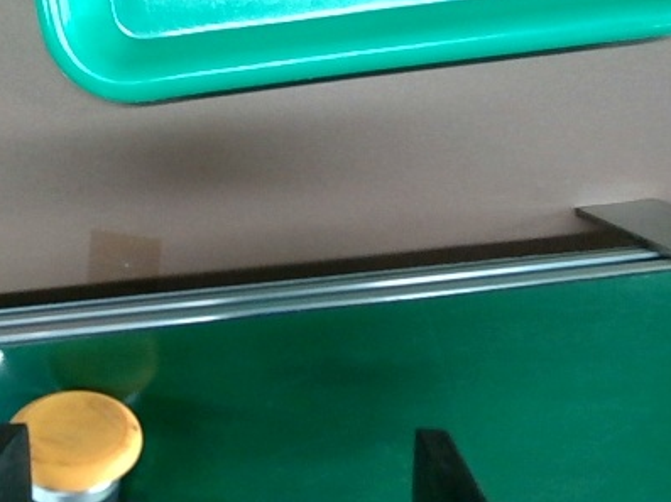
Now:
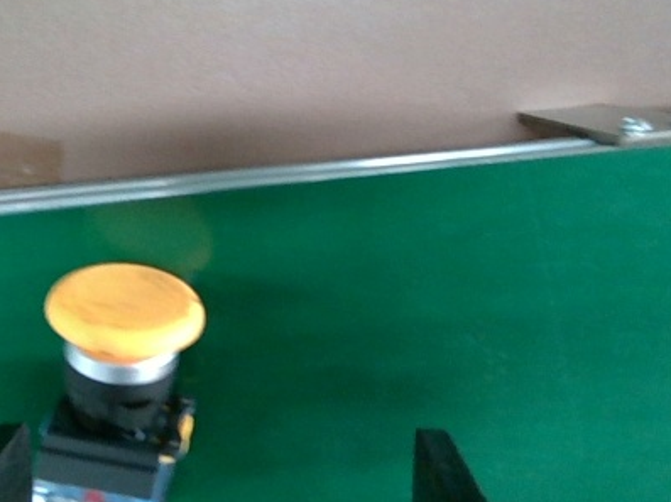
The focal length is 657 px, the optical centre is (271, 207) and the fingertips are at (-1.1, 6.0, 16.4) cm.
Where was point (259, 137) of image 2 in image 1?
[337, 231]
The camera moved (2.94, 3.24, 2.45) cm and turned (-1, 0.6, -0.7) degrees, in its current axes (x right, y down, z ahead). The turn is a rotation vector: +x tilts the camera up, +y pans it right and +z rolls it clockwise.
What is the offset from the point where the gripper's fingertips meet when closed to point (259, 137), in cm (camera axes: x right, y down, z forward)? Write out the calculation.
Match in image 1: (337, 231)
Lens distortion: small
With the camera's turn undone = (337, 231) rotated by (1, -0.6, 0.7) degrees = (330, 220)
Disparity in y = 220 - 137 = 83 px
Pixels from centre = 220 - 207 = 13 px
Depth = (focal length × move down - pixels from centre × move ahead) / disparity = (657 × 3.24 - 13 × 2.45) / 83 = (2128.68 - 31.85) / 83 = 2096.83 / 83 = 25.3 cm
Right of the camera = (x - centre x) × depth / focal length = (259 - 271) × 25.3 / 657 = -0.5 cm
Down from the camera = (y - centre y) × depth / focal length = (137 - 207) × 25.3 / 657 = -2.7 cm
From the fingertips = (right, down, depth) - fingertips = (-0.5, -2.7, 25.3) - (-1.1, 6.0, 16.4) = (0.6, -8.7, 8.9) cm
Between the fingers? no
